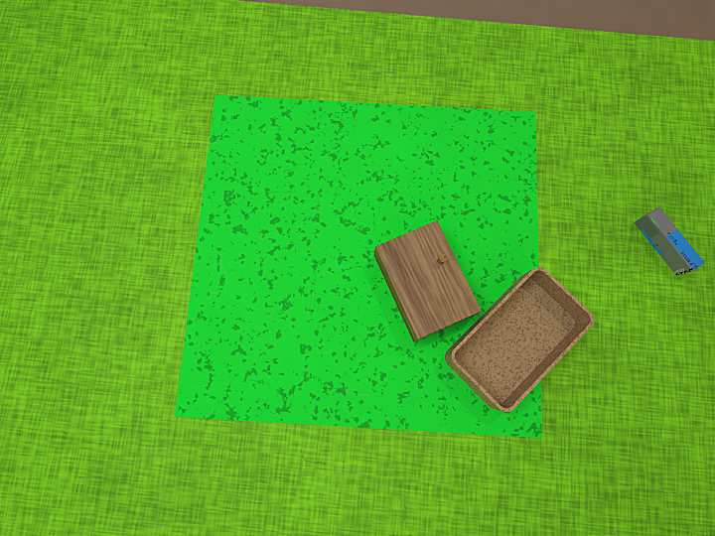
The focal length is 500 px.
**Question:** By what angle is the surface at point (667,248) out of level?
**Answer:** approximately 89 deg

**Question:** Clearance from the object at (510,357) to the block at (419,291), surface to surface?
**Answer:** approximately 0.2 in

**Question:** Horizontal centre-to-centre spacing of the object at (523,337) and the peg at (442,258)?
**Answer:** approximately 3.5 in

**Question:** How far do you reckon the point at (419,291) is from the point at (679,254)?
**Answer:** approximately 8.9 in

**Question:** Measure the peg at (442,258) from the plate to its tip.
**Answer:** approximately 0.4 in

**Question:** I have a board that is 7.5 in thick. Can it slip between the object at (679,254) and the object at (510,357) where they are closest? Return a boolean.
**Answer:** false

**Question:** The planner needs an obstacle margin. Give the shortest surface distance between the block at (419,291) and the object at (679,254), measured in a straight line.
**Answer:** approximately 6.8 in

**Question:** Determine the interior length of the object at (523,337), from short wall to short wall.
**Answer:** approximately 4.1 in

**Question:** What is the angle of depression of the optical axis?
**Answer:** approximately 78 deg

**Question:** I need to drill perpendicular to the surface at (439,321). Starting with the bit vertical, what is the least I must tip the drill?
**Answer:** approximately 0 deg

